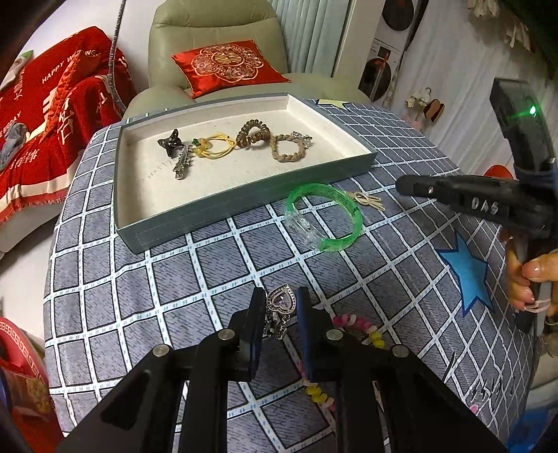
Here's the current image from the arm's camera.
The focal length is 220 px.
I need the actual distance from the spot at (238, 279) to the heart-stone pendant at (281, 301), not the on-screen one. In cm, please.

4

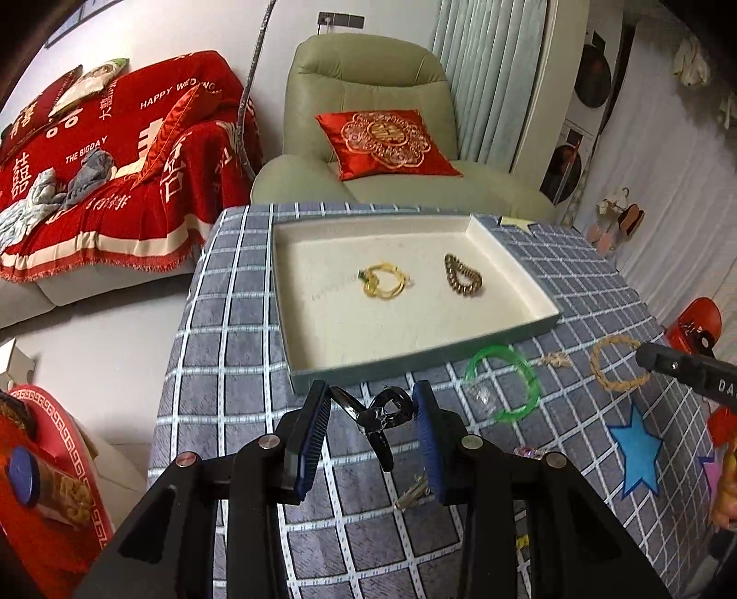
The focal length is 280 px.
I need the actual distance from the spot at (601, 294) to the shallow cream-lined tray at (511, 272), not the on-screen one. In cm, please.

22

